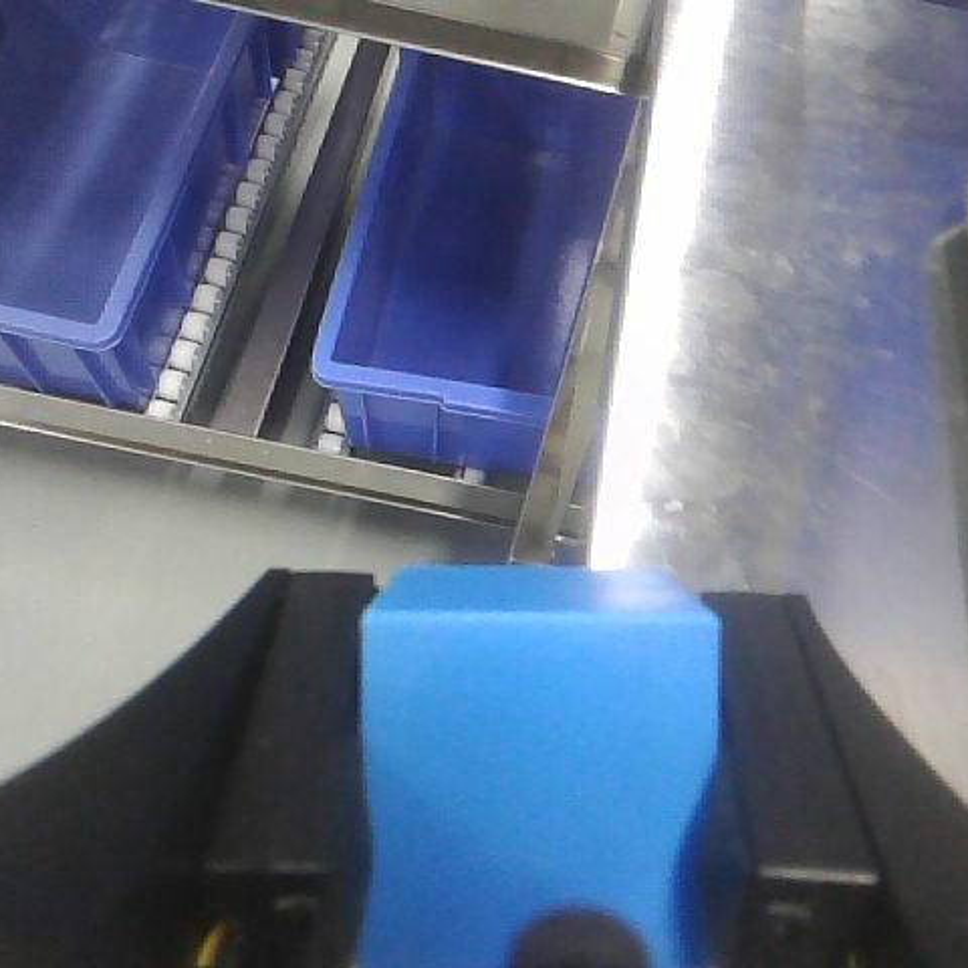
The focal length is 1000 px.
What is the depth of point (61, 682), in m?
0.997
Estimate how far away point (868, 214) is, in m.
0.411
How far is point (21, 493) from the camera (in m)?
1.104
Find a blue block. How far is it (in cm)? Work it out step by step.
Location: (539, 700)
Opposite edges: (538, 916), (542, 569)
Size in the image = sqrt((542 - 538)^2 + (916 - 569)^2) = 347 px
True size: about 3.3 cm
Depth = focal length * true size / size in the image = 1000 * 3.3 / 347 = 9.5 cm
